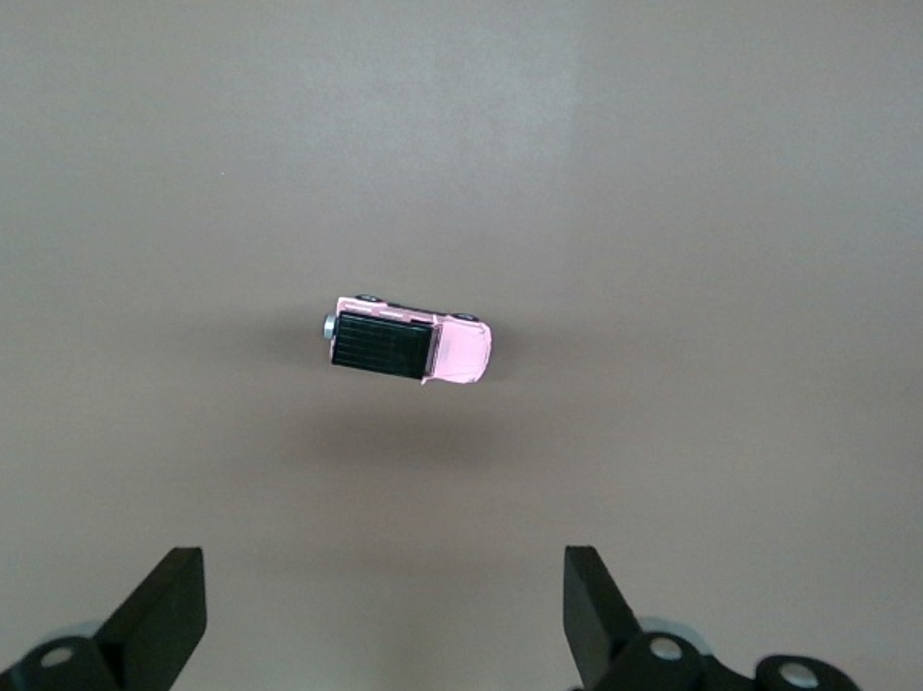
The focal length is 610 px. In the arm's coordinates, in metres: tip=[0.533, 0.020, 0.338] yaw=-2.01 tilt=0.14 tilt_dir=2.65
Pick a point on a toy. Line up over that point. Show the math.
Toy: pixel (385, 337)
Spot straight below the gripper: (412, 317)
Error right in the picture ≈ -0.020 m
Error up in the picture ≈ -0.013 m
Picture right, in the arm's axes = (cos(yaw), sin(yaw)) = (cos(-2.01), sin(-2.01)) = (-0.425, -0.905)
Picture up, in the arm's axes = (-sin(yaw), cos(yaw)) = (0.905, -0.425)
Move = error right × picture right + error up × picture up = -0.020 × (-0.425, -0.905) + (-0.013) × (0.905, -0.425) = (-0.003, 0.024) m
Goal = tip + move = (0.533, 0.020) + (-0.003, 0.024) = (0.530, 0.044) m
Distance to move = √((-0.003)² + 0.024²) = 0.024 m
Lined up before moving (within 0.02 m)? 0.024 ≥ 0.02, so no
